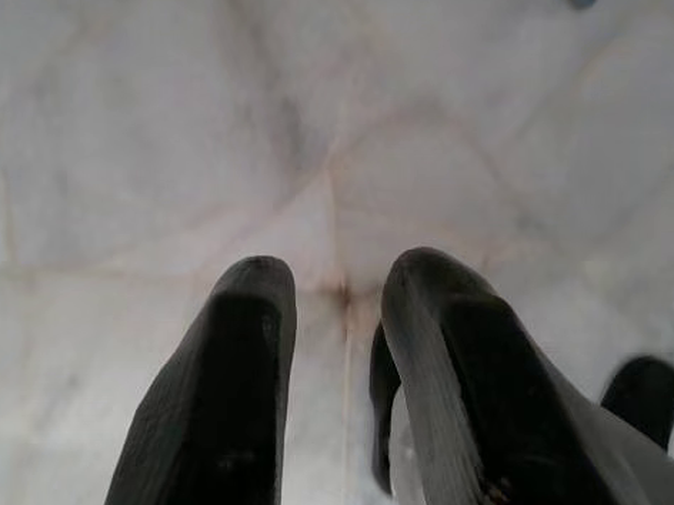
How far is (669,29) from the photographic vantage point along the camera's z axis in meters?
0.671

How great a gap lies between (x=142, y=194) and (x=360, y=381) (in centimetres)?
33.1

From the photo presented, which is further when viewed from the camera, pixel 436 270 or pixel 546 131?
pixel 546 131

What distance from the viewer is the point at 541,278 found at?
66.1 centimetres

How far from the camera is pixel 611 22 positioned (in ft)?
2.204

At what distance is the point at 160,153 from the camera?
674mm

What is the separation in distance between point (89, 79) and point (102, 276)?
0.236 metres

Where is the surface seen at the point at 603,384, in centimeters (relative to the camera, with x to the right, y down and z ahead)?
(28.9, 14.4, 65.9)

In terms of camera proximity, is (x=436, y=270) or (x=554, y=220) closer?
(x=436, y=270)

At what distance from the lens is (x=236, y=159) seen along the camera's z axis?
0.673m

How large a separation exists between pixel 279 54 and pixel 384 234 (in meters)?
0.244

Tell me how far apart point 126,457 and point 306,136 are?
0.626 metres

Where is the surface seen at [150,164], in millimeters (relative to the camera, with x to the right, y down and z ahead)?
(-219, -103, 673)

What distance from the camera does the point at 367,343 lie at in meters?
0.660

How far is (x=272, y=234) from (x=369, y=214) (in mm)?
113

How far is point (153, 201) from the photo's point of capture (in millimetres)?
672

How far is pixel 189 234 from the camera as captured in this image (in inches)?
26.40

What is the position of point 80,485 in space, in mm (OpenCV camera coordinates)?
(-295, 269, 659)

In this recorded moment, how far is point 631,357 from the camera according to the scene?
66.0cm

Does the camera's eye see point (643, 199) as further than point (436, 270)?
Yes

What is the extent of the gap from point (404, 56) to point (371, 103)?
0.219ft
